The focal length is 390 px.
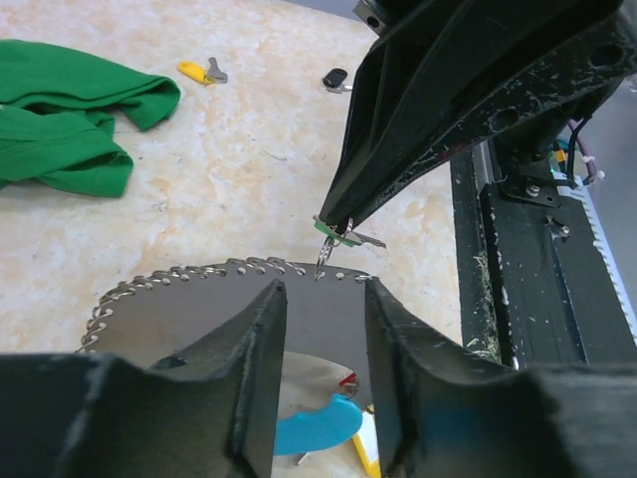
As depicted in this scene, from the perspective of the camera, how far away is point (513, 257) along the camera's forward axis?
1.215 ft

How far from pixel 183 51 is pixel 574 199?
49.2 cm

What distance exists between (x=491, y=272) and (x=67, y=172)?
376 millimetres

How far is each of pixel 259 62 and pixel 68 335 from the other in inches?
15.01

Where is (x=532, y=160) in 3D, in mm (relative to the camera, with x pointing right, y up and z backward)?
(246, 93, -454)

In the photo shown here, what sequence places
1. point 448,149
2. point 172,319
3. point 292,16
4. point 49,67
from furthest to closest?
point 292,16 > point 49,67 > point 172,319 > point 448,149

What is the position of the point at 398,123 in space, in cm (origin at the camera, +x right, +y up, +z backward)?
(2.7, 4.2, -14.1)

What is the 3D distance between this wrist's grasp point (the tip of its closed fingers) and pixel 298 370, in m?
0.141

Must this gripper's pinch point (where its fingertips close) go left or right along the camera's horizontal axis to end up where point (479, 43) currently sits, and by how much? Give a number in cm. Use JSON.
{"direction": "right", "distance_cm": 4.7}

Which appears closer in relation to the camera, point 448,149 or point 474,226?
point 448,149

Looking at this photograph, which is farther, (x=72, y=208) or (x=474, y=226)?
(x=474, y=226)

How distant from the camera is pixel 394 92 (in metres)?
0.161

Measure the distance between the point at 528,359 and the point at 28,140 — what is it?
1.353 feet

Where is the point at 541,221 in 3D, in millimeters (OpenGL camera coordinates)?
(228, 19, -404)

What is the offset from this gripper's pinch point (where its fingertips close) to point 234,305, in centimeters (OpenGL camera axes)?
(-4.4, -1.3, -3.9)

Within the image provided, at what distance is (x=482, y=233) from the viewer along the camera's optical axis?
1.334 ft

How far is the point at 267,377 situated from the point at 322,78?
46.1cm

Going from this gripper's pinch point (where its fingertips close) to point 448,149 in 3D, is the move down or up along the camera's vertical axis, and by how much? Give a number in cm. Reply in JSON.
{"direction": "up", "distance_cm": 5.3}

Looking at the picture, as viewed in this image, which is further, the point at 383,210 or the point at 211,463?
the point at 383,210

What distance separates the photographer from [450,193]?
1.346ft

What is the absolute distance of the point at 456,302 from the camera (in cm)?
32.9

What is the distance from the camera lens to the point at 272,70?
0.484 meters

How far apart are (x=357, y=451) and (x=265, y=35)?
20.23 inches

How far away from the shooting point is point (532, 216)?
0.407m

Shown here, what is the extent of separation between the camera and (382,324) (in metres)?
0.101

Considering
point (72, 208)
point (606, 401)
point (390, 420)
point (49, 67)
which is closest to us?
point (606, 401)

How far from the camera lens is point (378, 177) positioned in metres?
0.155
